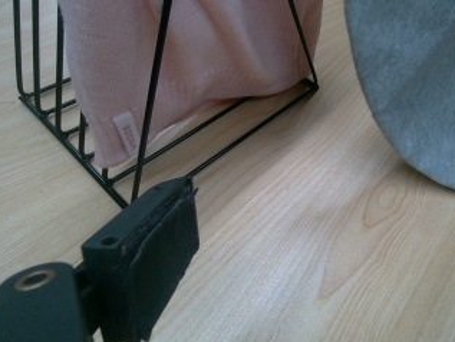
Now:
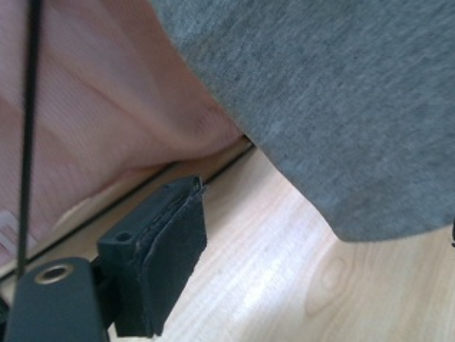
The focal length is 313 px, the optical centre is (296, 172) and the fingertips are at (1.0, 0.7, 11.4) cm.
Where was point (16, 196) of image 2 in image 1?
[144, 98]
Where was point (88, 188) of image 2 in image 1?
[181, 110]
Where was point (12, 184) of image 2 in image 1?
[141, 85]
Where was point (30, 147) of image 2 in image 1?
[160, 58]
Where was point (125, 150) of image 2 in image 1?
[212, 75]
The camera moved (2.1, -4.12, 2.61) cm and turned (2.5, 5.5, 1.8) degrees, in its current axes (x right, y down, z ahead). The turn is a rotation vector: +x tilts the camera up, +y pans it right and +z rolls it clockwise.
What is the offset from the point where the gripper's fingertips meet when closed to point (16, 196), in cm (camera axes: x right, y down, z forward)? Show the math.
Same point in image 1: (144, 98)
Lens distortion: small
With the camera's turn undone = (144, 98) rotated by (-2.5, -5.5, -1.8) degrees = (104, 114)
Shift in x = 104 − 16 = 88 px
Pixels from centre = 104 − 296 = -192 px
Depth = (focal length × move right − pixels from centre × move ahead) ÷ shift = (313 × 2.1 − (-192) × 2.61) ÷ 88 = (657.3 − (-501.12)) ÷ 88 = 1158.42 ÷ 88 = 13.2 cm
Right of the camera ≈ -12.0 cm
Down from the camera ≈ 1.0 cm
Offset = (right, down, depth) − fingertips = (-12.0, 1.0, 13.2) − (1.0, 0.7, 11.4) = (-13.0, 0.3, 1.8) cm
Between the fingers? no
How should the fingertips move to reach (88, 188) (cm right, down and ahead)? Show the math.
Same point in image 1: (181, 110)
Lens distortion: small
With the camera's turn undone = (181, 110) rotated by (-2.5, -5.5, -1.8) degrees = (145, 126)
Shift in y = 126 − 188 = -62 px
Pixels from centre = 126 − 172 = -46 px
Depth = (focal length × move down − pixels from centre × move ahead) ÷ shift = (313 × (-4.12) − (-46) × 2.61) ÷ (-62) = (-1289.56 − (-120.06)) ÷ (-62) = -1169.5 ÷ (-62) = 18.9 cm
Right of the camera = (x − centre x) × depth ÷ focal length = (88 − 296) × 18.9 ÷ 313 = -12.6 cm
Down from the camera = (y − centre y) × depth ÷ focal length = (188 − 172) × 18.9 ÷ 313 = 1.0 cm
Offset = (right, down, depth) − fingertips = (-12.6, 1.0, 18.9) − (1.0, 0.7, 11.4) = (-13.6, 0.3, 7.5) cm
Between the fingers? no
